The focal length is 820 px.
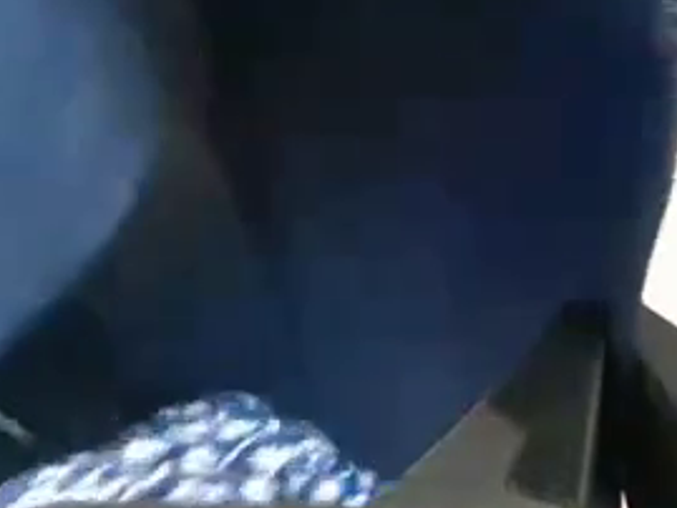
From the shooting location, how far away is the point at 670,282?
37.5cm

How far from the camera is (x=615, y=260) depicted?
10.5 centimetres

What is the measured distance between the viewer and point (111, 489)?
23.7 centimetres

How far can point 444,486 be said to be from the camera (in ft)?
0.20

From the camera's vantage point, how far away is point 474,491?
0.196ft

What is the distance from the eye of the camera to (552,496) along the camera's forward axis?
58 mm

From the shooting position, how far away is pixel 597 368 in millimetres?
80
